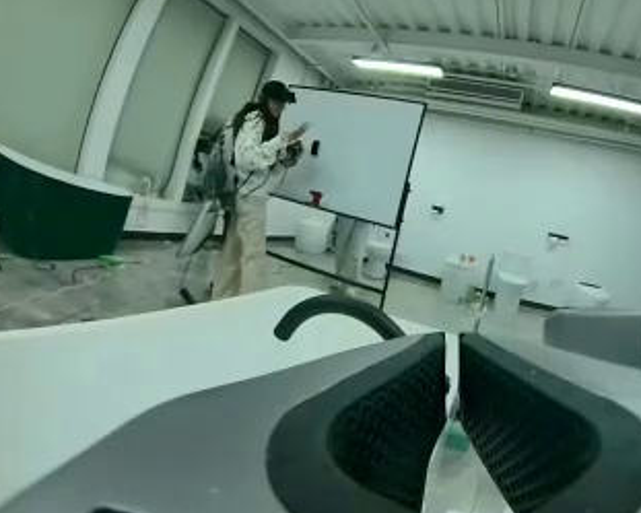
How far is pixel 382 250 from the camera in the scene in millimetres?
4413

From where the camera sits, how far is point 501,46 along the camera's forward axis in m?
2.691

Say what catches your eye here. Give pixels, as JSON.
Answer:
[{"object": "spout", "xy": [334, 301]}]

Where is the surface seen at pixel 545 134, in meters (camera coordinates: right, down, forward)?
(3.474, -1.885, 3.774)

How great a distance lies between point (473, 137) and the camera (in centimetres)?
438.7

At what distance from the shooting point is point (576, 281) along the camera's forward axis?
377.8 cm

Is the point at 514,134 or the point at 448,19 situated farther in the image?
the point at 514,134

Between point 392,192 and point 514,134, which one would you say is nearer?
point 392,192

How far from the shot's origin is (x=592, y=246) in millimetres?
3587

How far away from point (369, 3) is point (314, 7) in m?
0.841

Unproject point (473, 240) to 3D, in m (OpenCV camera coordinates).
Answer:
(2.358, -0.195, 4.546)

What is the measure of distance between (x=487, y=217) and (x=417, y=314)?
2.068 metres

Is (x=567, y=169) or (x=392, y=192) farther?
(x=567, y=169)

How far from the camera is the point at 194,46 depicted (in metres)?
3.645

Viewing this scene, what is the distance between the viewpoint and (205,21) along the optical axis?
11.627 ft

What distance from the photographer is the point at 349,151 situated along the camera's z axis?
2.566m

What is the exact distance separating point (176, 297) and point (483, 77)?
4.621m

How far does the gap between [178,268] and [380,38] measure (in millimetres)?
3565
